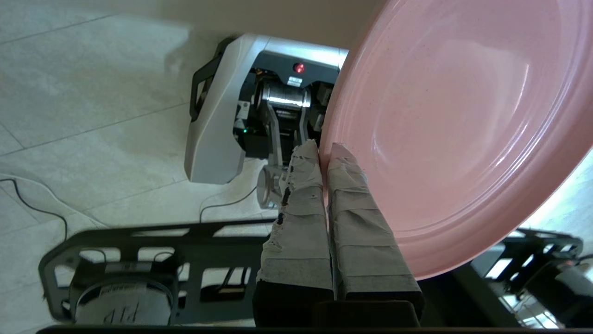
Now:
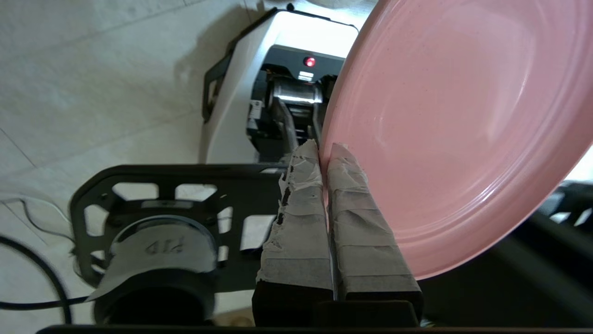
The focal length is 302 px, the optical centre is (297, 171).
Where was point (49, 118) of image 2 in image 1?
[38, 103]
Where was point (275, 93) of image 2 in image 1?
[264, 95]
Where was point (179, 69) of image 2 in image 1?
[169, 61]
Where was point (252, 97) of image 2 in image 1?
[240, 98]
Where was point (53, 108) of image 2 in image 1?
[41, 93]
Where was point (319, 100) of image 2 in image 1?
[308, 104]
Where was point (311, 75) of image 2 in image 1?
[300, 81]
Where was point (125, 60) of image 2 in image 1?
[115, 50]
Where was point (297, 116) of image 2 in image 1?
[286, 117]
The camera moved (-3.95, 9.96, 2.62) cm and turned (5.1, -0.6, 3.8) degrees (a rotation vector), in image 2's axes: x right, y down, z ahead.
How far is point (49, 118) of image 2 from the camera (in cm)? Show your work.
Same point in image 1: (38, 103)
Lens distortion: small
With the camera's turn undone = (38, 103) rotated by (-5.1, 0.6, -3.8) degrees = (44, 148)
Shift in y = 148 - 118 = 30 px
Pixels from centre = 148 - 171 = -23 px
Depth = (focal length × move down - pixels from centre × move ahead) / shift = (302 × 9.96 - (-23) × 2.62) / 30 = (3007.92 - (-60.26)) / 30 = 3068.18 / 30 = 102.3 cm
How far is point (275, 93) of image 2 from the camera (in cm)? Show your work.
Same point in image 1: (264, 95)
Lens distortion: small
With the camera's turn undone = (264, 95) rotated by (-5.1, 0.6, -3.8) degrees = (264, 125)
Shift in y = 125 - 93 = 32 px
Pixels from centre = 125 - 171 = -46 px
Depth = (focal length × move down - pixels from centre × move ahead) / shift = (302 × 9.96 - (-46) × 2.62) / 32 = (3007.92 - (-120.52)) / 32 = 3128.44 / 32 = 97.8 cm
